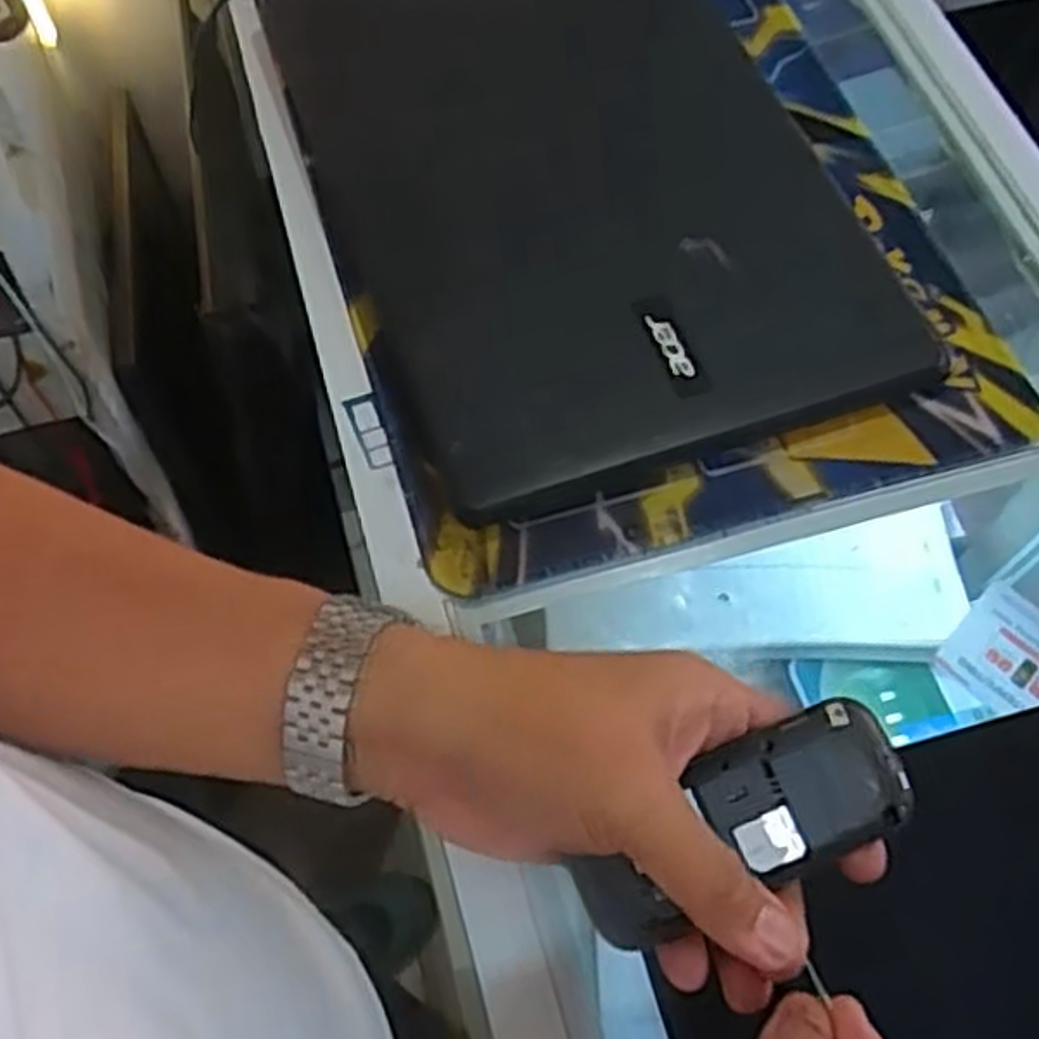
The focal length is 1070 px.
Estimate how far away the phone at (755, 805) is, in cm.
33.5
